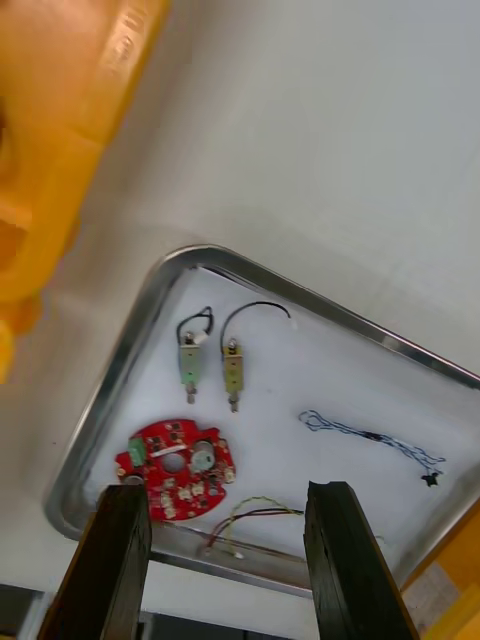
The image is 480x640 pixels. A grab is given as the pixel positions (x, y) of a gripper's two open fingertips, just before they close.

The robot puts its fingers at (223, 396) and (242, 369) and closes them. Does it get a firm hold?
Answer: No

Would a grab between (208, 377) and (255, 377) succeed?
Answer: Yes

